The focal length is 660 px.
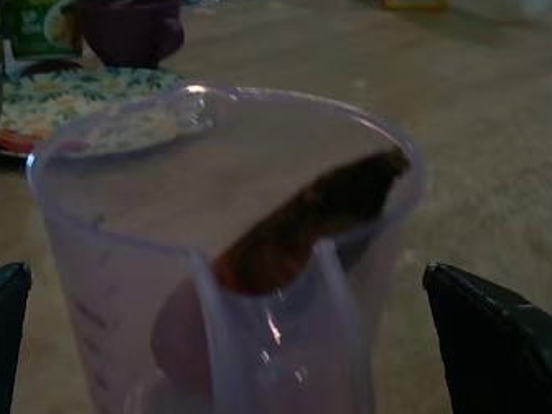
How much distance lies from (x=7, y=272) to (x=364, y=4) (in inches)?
30.94

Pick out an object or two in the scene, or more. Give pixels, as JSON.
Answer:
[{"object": "jug", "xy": [224, 289]}]

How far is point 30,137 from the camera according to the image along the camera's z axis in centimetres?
42.2

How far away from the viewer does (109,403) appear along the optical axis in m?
0.190

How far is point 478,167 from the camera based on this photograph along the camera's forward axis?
0.415 m

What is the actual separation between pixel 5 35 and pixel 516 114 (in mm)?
416

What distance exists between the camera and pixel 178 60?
24.13 inches

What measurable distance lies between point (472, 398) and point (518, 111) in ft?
1.449

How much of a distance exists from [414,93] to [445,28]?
216 mm

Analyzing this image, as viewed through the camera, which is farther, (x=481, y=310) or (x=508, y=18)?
(x=508, y=18)

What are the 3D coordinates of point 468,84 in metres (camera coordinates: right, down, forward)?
(0.152, -0.098, 0.555)

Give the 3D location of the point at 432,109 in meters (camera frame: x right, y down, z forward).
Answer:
(0.112, -0.071, 0.501)

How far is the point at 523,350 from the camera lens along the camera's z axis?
8.4 cm

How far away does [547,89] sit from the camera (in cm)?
55.1

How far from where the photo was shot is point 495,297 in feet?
0.315

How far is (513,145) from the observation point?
44.5 centimetres
